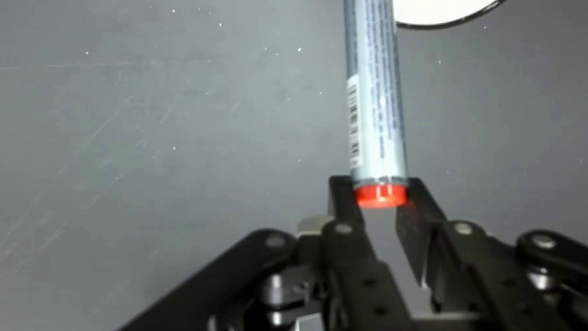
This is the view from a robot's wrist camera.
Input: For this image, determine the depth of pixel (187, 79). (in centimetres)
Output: Around 33 centimetres.
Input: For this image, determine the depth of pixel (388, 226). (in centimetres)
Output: Around 42 centimetres.
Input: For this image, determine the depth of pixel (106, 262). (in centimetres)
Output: Around 44 centimetres.
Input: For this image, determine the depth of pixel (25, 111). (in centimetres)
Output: Around 34 centimetres.
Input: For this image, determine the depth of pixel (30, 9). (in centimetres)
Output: Around 29 centimetres.
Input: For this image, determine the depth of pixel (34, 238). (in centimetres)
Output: Around 42 centimetres.
